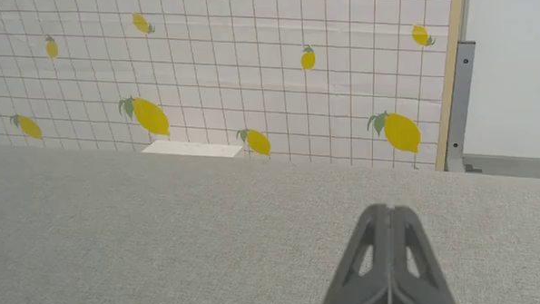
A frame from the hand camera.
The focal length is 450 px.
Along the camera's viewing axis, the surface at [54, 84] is 1.184 metres out.
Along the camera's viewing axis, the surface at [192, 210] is 0.425 metres out.
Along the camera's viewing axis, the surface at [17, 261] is 0.379 metres out.
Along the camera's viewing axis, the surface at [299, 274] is 0.326 metres out.
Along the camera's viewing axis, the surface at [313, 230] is 0.378 metres out.
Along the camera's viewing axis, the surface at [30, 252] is 0.388 metres out.
